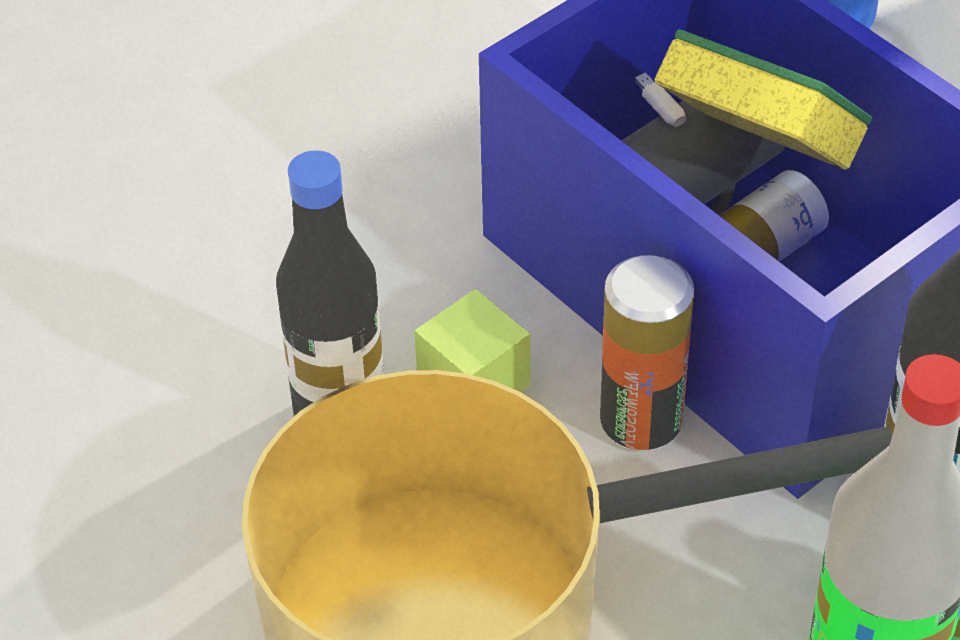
Q1. Between the point at [30, 100] and the cube located at [475, 343], what's closest to the camera?
a. the point at [30, 100] b. the cube located at [475, 343]
A1. b.

Q2. Between the point at [164, 309] and the bottle located at [325, 288], what's closest to the camera?
a. the bottle located at [325, 288] b. the point at [164, 309]
A2. a.

Q3. Between the point at [71, 0] and the plug located at [661, 101], what's closest to the camera?
a. the point at [71, 0] b. the plug located at [661, 101]
A3. b.

Q4. Measure how far the cube located at [475, 343] and the plug located at [661, 101] are from each other. (in metres)
A4. 0.2 m

